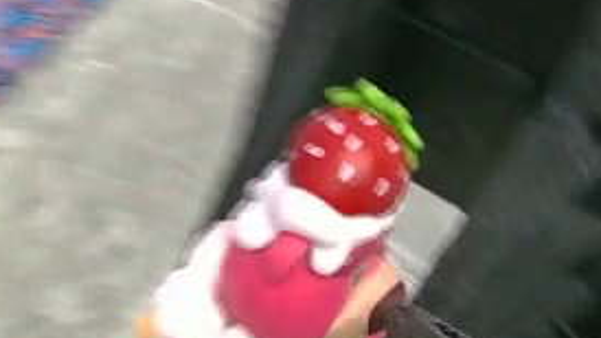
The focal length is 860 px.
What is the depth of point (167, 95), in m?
0.540
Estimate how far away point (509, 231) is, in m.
0.168
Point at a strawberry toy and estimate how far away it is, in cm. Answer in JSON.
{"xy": [352, 152], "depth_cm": 13.9}
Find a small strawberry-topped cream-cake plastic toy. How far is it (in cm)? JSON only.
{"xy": [259, 332], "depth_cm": 15.3}
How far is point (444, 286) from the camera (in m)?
0.172
